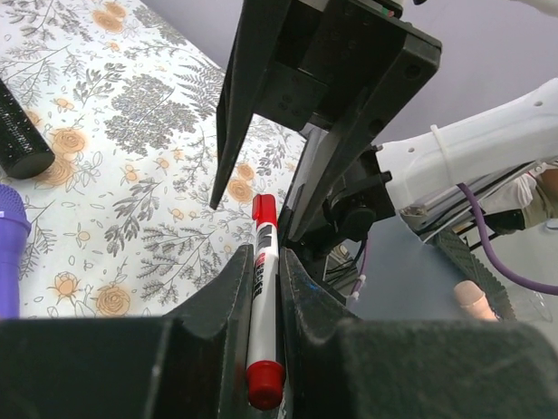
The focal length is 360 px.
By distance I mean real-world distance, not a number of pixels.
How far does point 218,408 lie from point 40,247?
0.922 feet

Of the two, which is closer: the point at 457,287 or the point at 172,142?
the point at 172,142

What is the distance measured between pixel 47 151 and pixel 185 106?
0.231 metres

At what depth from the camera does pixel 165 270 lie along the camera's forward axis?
0.337 metres

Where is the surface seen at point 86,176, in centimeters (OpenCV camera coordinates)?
(-18.7, -3.2, 33.8)

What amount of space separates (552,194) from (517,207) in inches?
6.21

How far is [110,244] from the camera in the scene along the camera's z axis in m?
0.316

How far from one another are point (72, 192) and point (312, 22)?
0.263 metres

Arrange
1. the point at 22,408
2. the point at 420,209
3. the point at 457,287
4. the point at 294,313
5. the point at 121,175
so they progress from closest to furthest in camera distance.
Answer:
the point at 22,408
the point at 294,313
the point at 121,175
the point at 457,287
the point at 420,209

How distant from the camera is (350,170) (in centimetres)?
40.4

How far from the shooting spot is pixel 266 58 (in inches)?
6.90

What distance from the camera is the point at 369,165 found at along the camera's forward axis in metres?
0.400

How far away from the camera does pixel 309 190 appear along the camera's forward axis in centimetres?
21.7

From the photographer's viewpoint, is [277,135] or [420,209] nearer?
[277,135]

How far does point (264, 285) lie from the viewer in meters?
0.119

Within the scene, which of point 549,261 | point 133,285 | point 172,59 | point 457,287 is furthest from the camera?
point 549,261

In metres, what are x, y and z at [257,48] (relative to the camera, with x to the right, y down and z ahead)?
(-0.010, -0.078, 0.172)

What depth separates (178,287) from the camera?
0.336 meters

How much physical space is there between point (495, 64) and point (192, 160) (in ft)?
1.598

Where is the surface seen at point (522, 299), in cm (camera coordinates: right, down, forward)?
(50.9, 18.9, 74.5)

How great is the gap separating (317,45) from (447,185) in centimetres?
26.3

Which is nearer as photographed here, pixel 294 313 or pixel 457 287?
pixel 294 313

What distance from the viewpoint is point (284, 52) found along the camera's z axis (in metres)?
0.194
